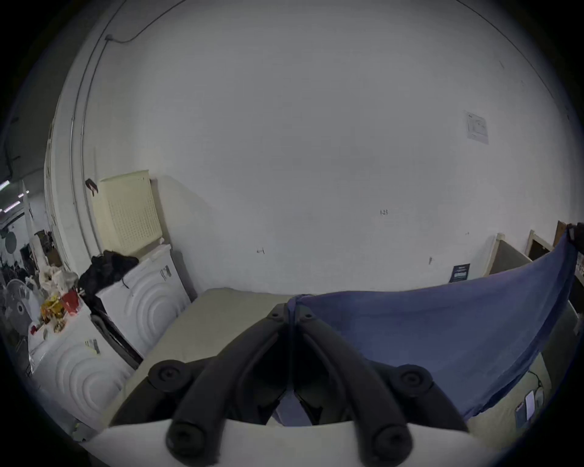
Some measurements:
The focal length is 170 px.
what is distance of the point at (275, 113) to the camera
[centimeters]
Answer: Approximately 67.1 cm
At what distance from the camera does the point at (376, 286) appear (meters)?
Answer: Approximately 0.891 m
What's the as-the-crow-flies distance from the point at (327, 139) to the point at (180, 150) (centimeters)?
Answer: Approximately 82.4 cm
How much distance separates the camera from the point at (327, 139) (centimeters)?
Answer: Approximately 68.3 cm
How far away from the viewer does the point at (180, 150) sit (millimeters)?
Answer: Approximately 801 mm
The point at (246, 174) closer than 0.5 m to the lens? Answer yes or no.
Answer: No
